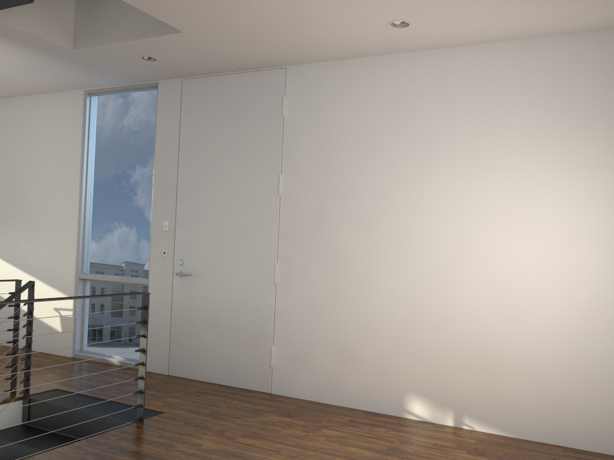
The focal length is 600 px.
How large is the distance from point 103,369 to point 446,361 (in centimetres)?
258

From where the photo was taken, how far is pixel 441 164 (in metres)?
3.49

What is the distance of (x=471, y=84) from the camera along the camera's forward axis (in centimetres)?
343

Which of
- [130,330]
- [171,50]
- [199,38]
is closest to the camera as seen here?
[199,38]

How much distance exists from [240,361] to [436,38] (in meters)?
2.42

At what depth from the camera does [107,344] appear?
15.8 feet

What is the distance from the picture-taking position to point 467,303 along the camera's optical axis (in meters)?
3.38

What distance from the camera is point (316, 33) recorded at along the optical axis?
11.1ft

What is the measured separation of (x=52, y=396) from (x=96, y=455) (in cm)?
117

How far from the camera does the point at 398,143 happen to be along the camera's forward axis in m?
3.62

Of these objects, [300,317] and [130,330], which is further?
[130,330]

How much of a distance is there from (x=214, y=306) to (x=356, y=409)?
1.24 meters

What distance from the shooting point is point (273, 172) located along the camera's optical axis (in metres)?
4.03

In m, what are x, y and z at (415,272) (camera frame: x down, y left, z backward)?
(0.26, -0.65, -3.53)

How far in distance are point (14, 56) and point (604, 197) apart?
382 cm

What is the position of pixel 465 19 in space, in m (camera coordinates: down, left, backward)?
(-1.08, -0.81, -3.07)

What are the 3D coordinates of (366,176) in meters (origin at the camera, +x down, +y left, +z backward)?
(-0.33, -0.37, -3.71)

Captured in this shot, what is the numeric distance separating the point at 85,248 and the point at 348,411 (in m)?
2.65

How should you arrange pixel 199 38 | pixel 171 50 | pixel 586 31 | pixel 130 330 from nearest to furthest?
pixel 586 31 < pixel 199 38 < pixel 171 50 < pixel 130 330

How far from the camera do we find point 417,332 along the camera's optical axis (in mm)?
3509

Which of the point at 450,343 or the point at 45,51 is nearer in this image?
the point at 450,343

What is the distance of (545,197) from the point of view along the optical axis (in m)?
3.21

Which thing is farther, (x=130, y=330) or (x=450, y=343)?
(x=130, y=330)
